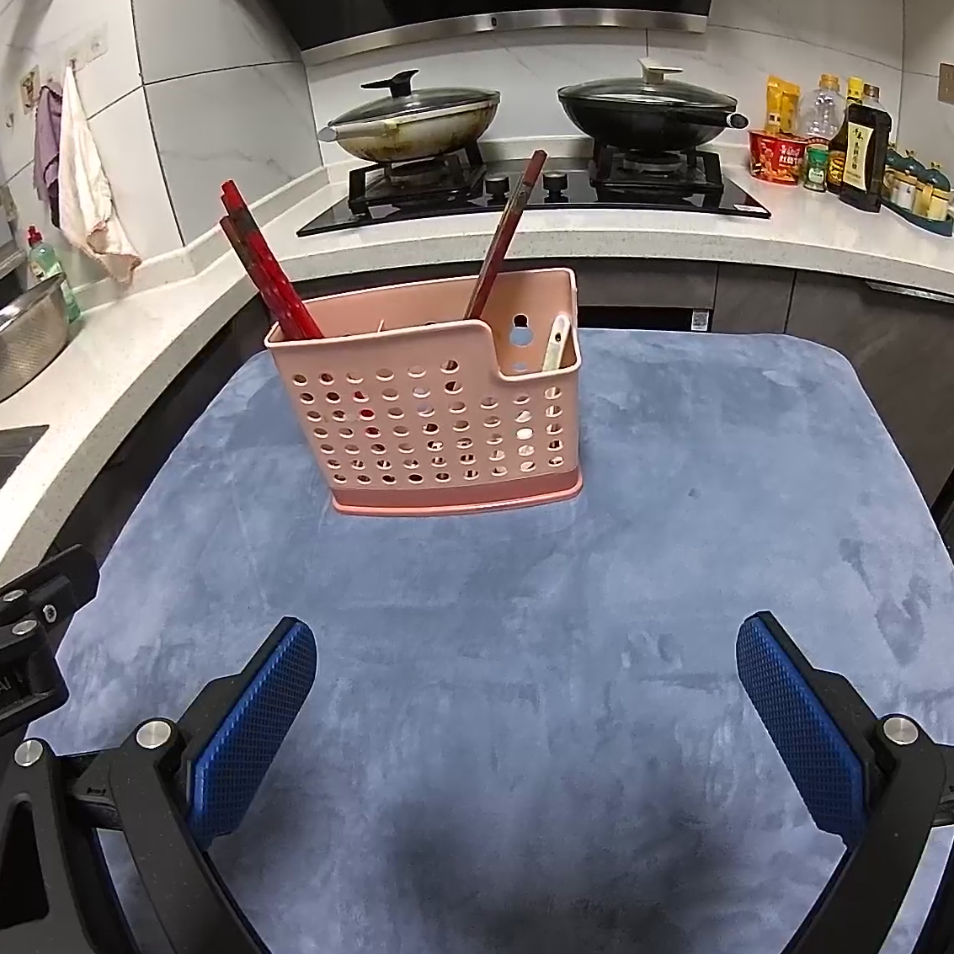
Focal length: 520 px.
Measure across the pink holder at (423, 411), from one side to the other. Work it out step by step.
Real size ≈ 15.9 cm
Opposite edges: (417, 283), (440, 514)
Apparent size = sqrt((440 - 417)^2 + (514 - 283)^2) = 232 px
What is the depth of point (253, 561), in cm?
34.5
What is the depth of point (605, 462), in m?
0.389
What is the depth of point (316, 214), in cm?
84.6
